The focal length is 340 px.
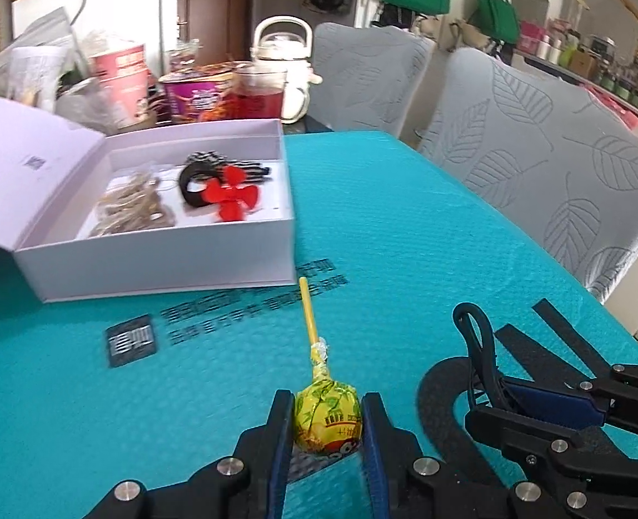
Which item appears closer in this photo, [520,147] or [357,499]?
[357,499]

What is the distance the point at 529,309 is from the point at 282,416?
0.25m

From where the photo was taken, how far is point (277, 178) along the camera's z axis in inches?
14.51

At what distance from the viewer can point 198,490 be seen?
0.06 m

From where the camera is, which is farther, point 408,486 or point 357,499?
point 357,499

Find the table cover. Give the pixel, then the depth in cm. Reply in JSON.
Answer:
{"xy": [397, 225], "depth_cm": 32.4}

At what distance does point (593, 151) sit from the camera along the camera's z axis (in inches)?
14.37

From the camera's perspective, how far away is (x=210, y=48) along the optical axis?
3.14 metres

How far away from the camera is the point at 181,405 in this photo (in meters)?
0.17

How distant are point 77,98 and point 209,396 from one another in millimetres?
391

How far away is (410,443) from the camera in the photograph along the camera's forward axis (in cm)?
8.2

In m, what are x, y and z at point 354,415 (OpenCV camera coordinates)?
(0.011, 0.049, 0.100)

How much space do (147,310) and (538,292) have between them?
33.1 centimetres

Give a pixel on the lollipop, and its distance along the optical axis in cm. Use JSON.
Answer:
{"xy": [326, 419], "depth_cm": 9.7}

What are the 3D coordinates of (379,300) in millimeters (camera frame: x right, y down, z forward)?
(44, 29, 248)

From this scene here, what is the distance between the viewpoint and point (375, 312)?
23.8 centimetres

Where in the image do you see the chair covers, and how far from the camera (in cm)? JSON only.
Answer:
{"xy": [565, 169], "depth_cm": 39.7}

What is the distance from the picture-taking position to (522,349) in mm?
221

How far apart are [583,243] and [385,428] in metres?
0.46

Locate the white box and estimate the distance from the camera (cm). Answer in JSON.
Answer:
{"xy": [170, 265], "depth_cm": 22.3}

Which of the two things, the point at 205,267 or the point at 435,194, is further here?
the point at 435,194
